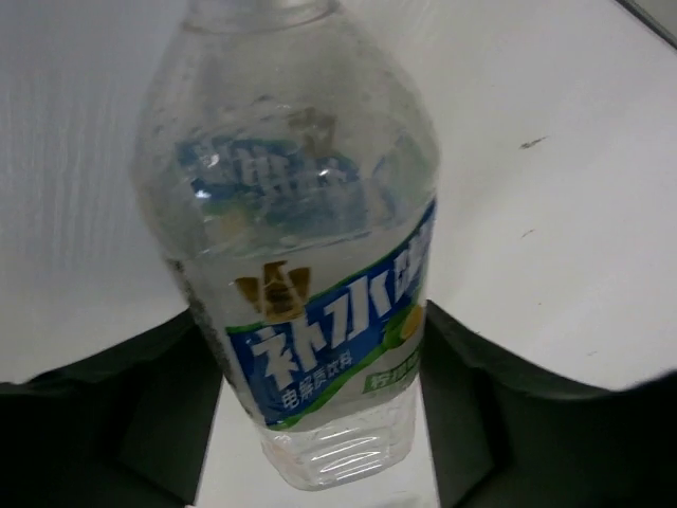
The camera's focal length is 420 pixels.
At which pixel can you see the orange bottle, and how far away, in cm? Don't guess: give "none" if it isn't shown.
none
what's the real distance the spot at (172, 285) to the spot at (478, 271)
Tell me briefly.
The spot at (478, 271) lies at a distance from the spot at (172, 285) of about 13.8 cm.
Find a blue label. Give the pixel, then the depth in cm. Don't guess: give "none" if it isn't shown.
(317, 318), 9.7 cm
